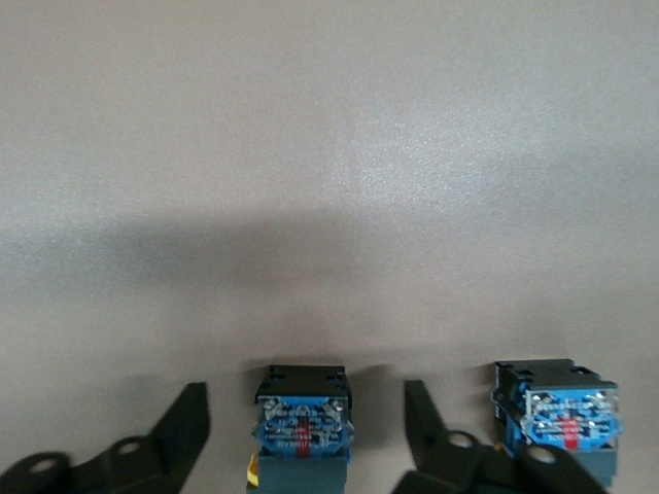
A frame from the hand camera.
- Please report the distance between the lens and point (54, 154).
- 157 mm.
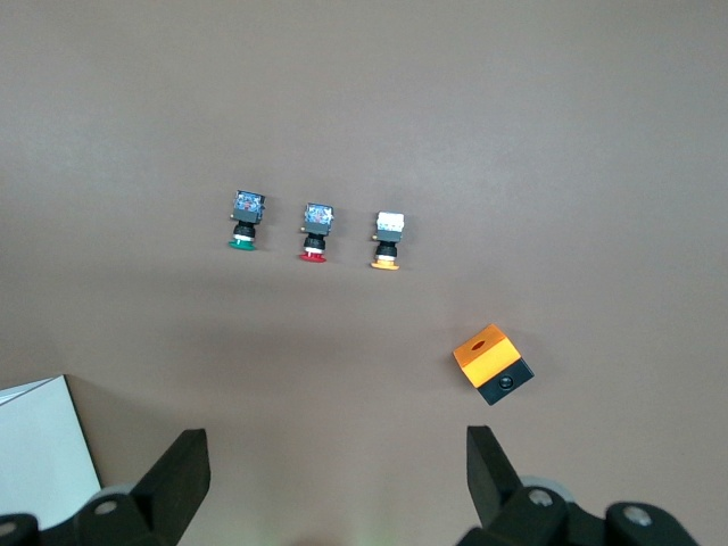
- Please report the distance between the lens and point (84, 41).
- 596 mm.
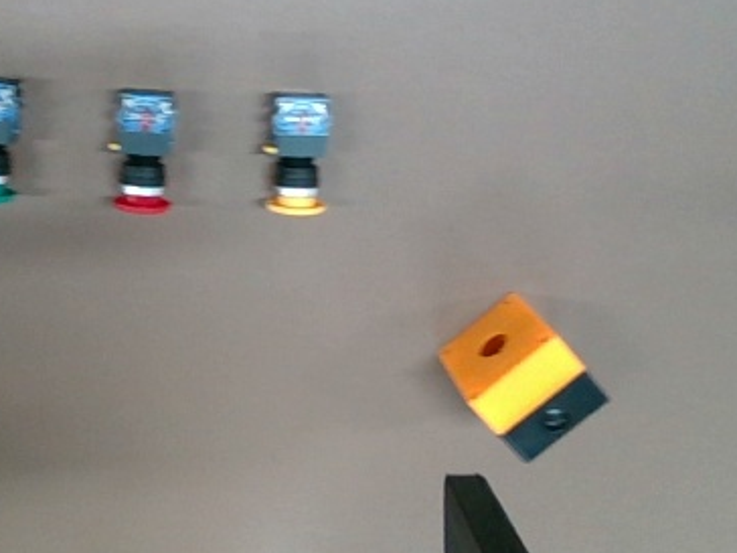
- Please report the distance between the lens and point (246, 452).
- 596 mm.
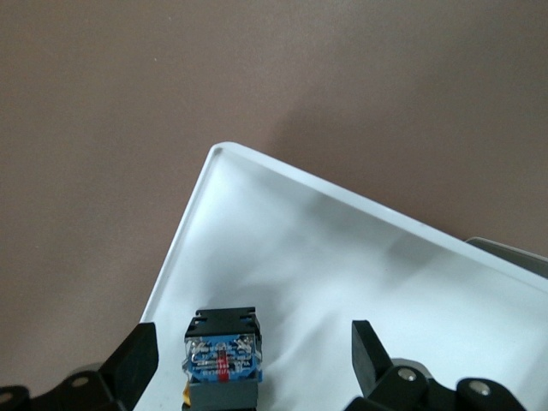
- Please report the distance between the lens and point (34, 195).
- 238 mm.
